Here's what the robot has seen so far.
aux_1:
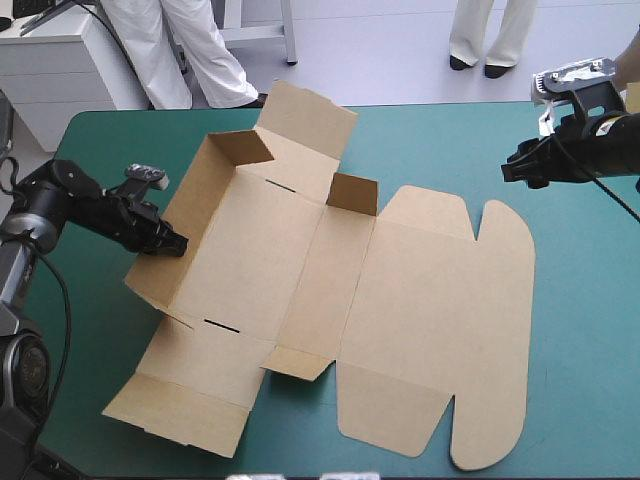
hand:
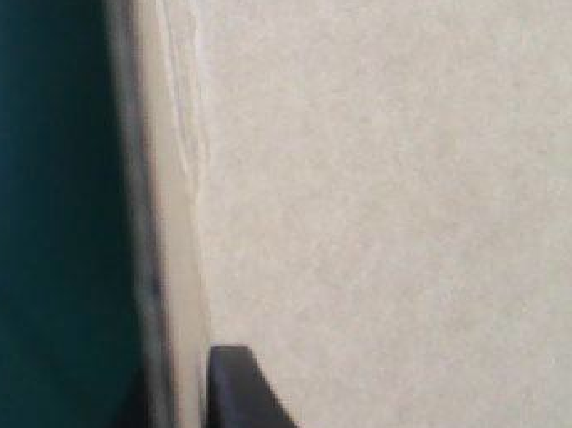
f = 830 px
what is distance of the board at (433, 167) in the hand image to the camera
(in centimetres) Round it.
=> 24
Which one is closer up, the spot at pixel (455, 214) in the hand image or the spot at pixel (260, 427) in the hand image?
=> spot at pixel (260, 427) in the hand image
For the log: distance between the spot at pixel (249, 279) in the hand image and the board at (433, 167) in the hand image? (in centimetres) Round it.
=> 6
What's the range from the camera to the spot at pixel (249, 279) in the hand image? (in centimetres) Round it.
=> 22
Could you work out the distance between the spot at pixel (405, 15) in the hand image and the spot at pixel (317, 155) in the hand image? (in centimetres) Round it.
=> 5
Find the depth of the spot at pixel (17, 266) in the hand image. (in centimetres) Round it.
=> 20
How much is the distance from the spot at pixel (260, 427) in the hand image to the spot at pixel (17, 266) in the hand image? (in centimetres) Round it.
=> 12
